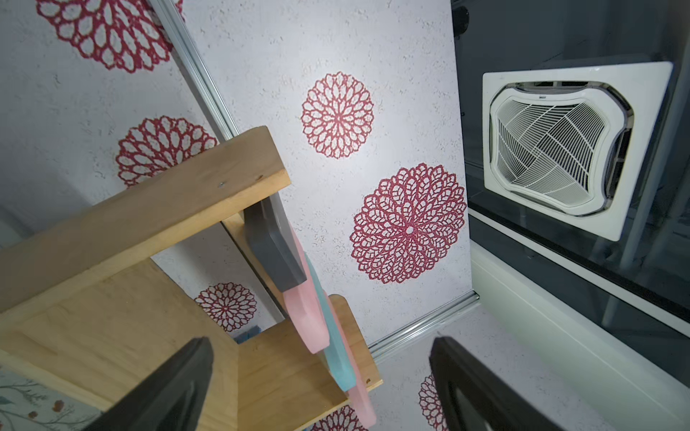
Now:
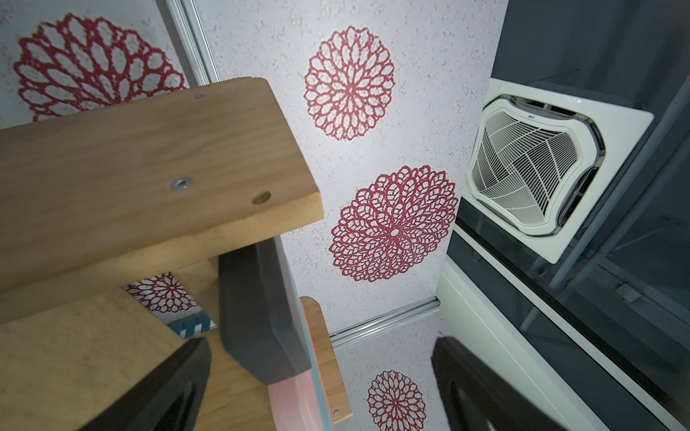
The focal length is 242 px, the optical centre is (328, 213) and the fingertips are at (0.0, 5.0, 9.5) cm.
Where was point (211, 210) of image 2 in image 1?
[236, 187]
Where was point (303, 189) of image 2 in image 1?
[277, 169]
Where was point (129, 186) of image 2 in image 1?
[199, 191]
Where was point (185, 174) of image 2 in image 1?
[224, 179]
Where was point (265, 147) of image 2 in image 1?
[263, 158]
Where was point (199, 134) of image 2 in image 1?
[229, 162]
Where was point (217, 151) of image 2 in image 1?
[238, 167]
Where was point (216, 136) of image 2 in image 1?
[238, 161]
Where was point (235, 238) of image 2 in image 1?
[249, 198]
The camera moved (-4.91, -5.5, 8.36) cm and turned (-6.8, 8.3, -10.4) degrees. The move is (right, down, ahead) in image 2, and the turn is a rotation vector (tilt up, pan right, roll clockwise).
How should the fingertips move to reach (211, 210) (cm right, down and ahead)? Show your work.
Match in image 1: (236, 187)
Lens distortion: small
Without the rotation = (236, 187) rotated by (6.8, -8.3, 10.4) degrees = (200, 133)
Parallax in y = 133 - 210 = -77 px
Pixels from centre = 133 - 213 = -80 px
Depth = (focal length * move down - pixels from centre * move ahead) / parallax = (242 * (-5.5) - (-80) * 8.36) / (-77) = (-1331 - (-668.8)) / (-77) = -662.2 / (-77) = 8.6 cm
Right of the camera = (x - centre x) * depth / focal length = (211 - 328) * 8.6 / 242 = -4.2 cm
Down from the camera = (y - centre y) * depth / focal length = (210 - 213) * 8.6 / 242 = -0.1 cm
From the fingertips = (right, down, depth) - fingertips = (-4.2, -0.1, 8.6) - (0.0, 5.0, 9.5) = (-4.2, -5.1, -0.9) cm
Between the fingers? no
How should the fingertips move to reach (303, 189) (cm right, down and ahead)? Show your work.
Match in image 1: (277, 169)
Lens distortion: small
Without the rotation = (277, 169) rotated by (6.8, -8.3, 10.4) degrees = (249, 124)
Parallax in y = 124 - 189 = -65 px
Pixels from centre = 124 - 213 = -89 px
Depth = (focal length * move down - pixels from centre * move ahead) / parallax = (242 * (-5.5) - (-89) * 8.36) / (-65) = (-1331 - (-744.04)) / (-65) = -586.96 / (-65) = 9.0 cm
Right of the camera = (x - centre x) * depth / focal length = (303 - 328) * 9.0 / 242 = -0.9 cm
Down from the camera = (y - centre y) * depth / focal length = (189 - 213) * 9.0 / 242 = -0.9 cm
From the fingertips = (right, down, depth) - fingertips = (-0.9, -0.9, 9.0) - (0.0, 5.0, 9.5) = (-0.9, -5.9, -0.5) cm
Between the fingers? no
